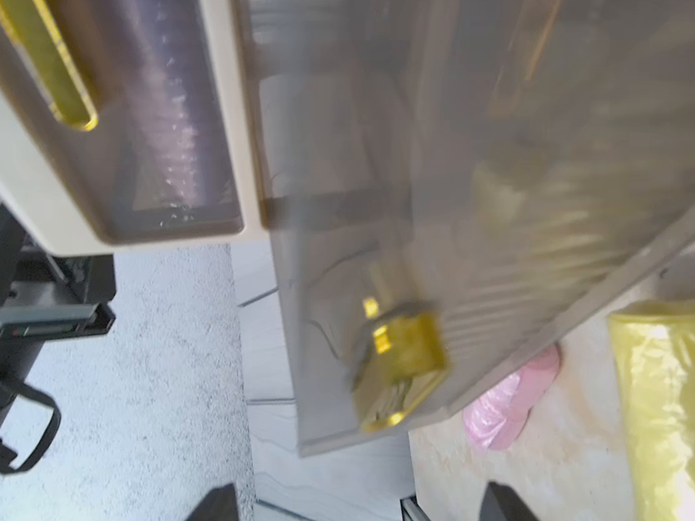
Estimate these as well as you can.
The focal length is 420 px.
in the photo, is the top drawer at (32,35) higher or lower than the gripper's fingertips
higher
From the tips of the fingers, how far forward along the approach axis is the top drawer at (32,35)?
7.2 cm
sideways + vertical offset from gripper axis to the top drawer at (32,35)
left: 9.7 cm / up: 8.7 cm
